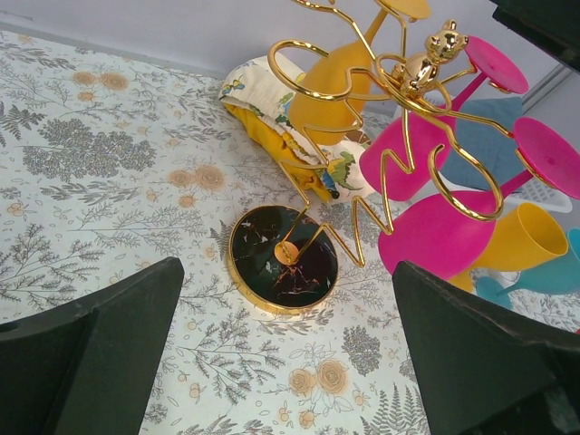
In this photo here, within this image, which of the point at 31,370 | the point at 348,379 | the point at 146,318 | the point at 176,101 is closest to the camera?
the point at 31,370

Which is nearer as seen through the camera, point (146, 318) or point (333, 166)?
point (146, 318)

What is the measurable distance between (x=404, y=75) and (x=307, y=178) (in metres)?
0.31

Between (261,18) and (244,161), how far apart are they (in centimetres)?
25.6

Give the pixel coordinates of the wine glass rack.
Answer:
(399, 118)

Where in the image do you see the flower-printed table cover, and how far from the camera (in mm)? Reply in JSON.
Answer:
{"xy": [109, 163], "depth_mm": 460}

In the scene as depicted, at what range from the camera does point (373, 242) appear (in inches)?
22.27

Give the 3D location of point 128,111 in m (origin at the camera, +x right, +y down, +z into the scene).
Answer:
(-0.243, -0.164, 0.517)

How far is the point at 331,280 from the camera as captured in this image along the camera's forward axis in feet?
1.54

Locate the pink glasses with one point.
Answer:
(435, 236)

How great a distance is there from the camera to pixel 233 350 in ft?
1.29

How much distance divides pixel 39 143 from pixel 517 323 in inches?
20.77

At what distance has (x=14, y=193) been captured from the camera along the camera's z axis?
39.4 centimetres

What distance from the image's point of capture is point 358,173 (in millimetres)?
550

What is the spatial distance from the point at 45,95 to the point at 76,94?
3.7 centimetres

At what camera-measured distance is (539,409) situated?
6.4cm

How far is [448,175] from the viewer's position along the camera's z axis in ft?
2.22

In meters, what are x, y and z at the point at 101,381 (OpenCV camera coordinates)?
(-0.048, 0.041, 0.089)

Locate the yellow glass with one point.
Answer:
[317, 118]

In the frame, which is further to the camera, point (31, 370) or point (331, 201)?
point (331, 201)

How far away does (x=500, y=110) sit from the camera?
700 millimetres
